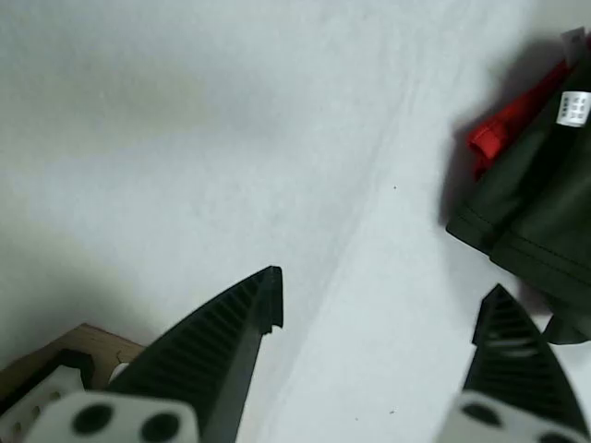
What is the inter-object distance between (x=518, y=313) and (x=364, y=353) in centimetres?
13.6

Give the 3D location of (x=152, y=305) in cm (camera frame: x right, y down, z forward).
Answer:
(-6.7, 4.3, 20.5)

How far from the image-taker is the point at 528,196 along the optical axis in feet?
0.65

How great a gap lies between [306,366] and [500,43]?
195 mm

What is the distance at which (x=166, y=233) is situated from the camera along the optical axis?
200 millimetres

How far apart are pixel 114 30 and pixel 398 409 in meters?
0.24

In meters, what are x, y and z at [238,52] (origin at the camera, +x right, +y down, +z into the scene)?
(-0.024, -0.075, 0.193)

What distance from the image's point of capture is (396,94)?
208 mm

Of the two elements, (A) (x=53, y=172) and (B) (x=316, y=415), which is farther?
(B) (x=316, y=415)

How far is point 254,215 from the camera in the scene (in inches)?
8.13

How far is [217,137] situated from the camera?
7.77 inches

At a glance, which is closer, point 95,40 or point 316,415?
point 95,40

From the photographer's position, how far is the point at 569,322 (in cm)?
20.5

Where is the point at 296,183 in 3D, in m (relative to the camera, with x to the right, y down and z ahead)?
(0.003, -0.017, 0.207)

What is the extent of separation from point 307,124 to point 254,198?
0.147 feet

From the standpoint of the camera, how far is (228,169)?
0.20 metres

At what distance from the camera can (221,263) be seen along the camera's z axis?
0.680 ft

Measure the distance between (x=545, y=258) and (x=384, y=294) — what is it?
0.255 ft

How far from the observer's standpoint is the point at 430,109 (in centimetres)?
21.3

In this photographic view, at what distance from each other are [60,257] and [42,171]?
0.04m
